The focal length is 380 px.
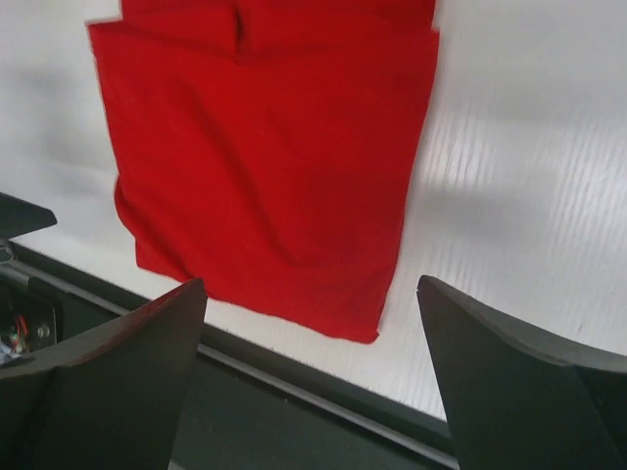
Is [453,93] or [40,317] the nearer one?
[453,93]

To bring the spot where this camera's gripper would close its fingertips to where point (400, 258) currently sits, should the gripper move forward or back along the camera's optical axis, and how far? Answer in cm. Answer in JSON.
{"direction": "forward", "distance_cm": 9.6}

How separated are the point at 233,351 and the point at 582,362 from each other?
0.307 m

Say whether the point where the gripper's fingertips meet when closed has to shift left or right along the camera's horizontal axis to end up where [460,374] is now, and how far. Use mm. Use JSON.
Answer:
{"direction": "right", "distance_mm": 42}

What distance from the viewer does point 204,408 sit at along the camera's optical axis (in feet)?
1.162

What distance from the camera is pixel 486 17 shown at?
200mm

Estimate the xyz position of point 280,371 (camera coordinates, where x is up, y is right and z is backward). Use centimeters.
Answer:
(-11.2, -3.1, -31.8)

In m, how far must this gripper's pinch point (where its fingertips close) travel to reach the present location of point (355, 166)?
0.109

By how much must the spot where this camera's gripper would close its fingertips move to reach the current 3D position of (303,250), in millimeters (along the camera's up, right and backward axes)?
(9, -9, -105)

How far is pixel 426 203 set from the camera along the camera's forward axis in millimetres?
234

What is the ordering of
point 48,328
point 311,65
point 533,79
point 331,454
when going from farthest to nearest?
point 48,328, point 331,454, point 311,65, point 533,79

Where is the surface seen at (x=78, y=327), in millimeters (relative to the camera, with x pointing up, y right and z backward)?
(-100, -265, -417)

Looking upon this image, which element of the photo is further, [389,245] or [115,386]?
[389,245]

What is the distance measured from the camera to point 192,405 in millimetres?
361

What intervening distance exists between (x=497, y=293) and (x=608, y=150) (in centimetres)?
9.3

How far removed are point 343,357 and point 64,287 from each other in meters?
0.333

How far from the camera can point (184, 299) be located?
4.94 inches

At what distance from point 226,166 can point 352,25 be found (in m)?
0.122

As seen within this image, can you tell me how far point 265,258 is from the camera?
0.265 meters

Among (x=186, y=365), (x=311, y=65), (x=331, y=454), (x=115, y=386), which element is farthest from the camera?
(x=331, y=454)

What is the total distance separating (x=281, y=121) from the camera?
0.250 m

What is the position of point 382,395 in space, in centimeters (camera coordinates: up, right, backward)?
(-11.3, 4.6, -27.3)

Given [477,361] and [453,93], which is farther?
[453,93]

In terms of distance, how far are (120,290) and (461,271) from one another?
1.064ft

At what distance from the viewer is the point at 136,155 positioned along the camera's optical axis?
29.7 centimetres

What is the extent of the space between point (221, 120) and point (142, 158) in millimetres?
79

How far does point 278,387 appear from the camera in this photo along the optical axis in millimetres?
316
